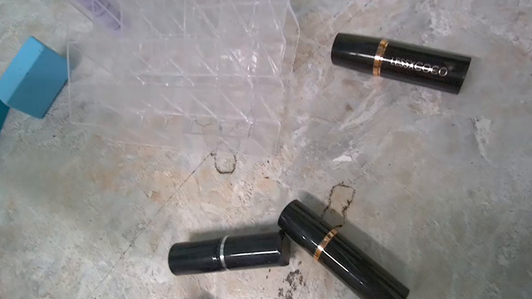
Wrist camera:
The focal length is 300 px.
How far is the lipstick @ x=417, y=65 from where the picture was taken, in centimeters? 15.6 cm, roughly.
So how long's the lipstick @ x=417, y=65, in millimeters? Roughly 72 mm.
